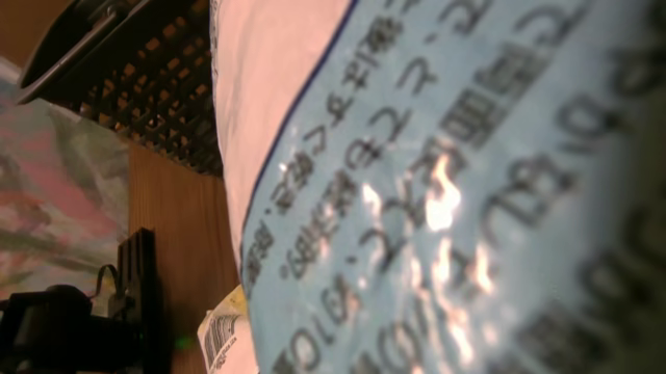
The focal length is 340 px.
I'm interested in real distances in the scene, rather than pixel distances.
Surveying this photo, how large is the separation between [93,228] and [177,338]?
2.424 ft

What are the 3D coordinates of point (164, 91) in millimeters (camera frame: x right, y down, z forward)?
(-196, -111, 399)

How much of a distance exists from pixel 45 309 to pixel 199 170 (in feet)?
0.813

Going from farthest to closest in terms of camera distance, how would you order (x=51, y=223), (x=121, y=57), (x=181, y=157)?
(x=51, y=223)
(x=181, y=157)
(x=121, y=57)

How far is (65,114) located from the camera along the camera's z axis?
0.766 metres

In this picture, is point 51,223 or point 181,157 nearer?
point 181,157

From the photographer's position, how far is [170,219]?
596mm

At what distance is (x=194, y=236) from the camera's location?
1.779ft

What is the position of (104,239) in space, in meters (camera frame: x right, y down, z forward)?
(-0.698, 0.168, 1.037)

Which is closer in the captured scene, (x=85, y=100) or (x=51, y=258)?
(x=85, y=100)

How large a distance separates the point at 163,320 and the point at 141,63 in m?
0.350

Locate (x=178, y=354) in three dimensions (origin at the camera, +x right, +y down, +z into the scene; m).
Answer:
(-0.199, 0.223, 0.439)

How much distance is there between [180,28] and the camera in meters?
0.355

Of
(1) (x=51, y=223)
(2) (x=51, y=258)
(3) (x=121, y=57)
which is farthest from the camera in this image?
(2) (x=51, y=258)

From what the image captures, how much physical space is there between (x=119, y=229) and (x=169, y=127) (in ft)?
2.533

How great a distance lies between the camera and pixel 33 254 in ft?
3.189

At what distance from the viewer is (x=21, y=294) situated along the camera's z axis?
1.226 feet

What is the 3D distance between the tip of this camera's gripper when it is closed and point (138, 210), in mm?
681

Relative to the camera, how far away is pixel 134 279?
1.711 ft

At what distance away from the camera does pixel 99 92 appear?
370 mm

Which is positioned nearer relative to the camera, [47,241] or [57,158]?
[57,158]

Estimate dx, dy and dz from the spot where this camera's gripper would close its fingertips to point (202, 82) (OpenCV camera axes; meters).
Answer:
(-0.154, -0.160, 0.313)

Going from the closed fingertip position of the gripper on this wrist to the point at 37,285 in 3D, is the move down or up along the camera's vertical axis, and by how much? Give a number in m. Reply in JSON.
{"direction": "down", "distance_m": 0.277}

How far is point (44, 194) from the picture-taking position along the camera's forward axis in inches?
34.34

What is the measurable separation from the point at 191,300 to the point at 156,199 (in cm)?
26.2

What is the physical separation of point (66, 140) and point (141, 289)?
0.534 m
